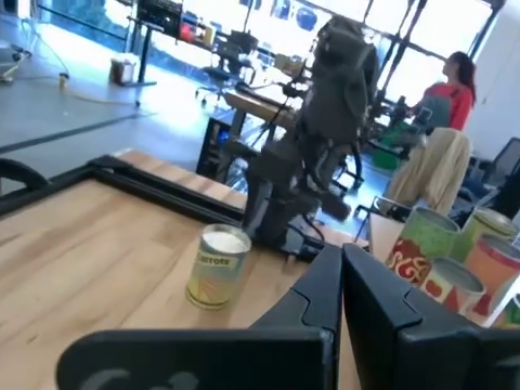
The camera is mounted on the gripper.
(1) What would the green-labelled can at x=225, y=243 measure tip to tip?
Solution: 11.9 centimetres
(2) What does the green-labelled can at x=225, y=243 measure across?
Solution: 6.3 centimetres
